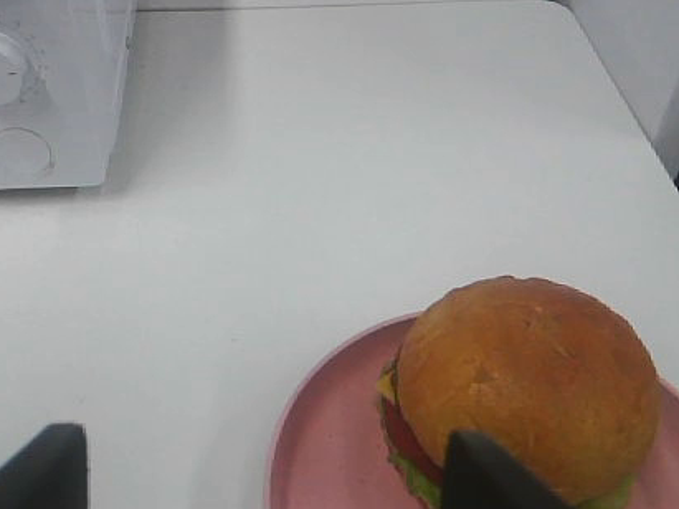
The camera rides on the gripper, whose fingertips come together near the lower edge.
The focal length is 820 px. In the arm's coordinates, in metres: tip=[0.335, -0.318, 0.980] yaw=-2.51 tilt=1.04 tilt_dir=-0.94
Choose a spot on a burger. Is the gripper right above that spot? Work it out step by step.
Burger: pixel (527, 375)
Spot straight below the gripper: below the picture
Error right in the picture ≈ 0.098 m
Error up in the picture ≈ 0.109 m
Picture right, in the arm's axes = (cos(yaw), sin(yaw)) = (cos(-2.51), sin(-2.51)) = (-0.807, -0.590)
Picture up, in the arm's axes = (-sin(yaw), cos(yaw)) = (0.590, -0.807)
Move = error right · picture right + error up · picture up = 0.098 · (-0.807, -0.590) + 0.109 · (0.590, -0.807) = (-0.015, -0.146) m
New position = tip + move = (0.335, -0.318) + (-0.015, -0.146) = (0.320, -0.464) m
Length of the move = √((-0.015)² + (-0.146)²) = 0.147 m
Lined up (within 0.02 m)? 0.147 ≥ 0.02, so no
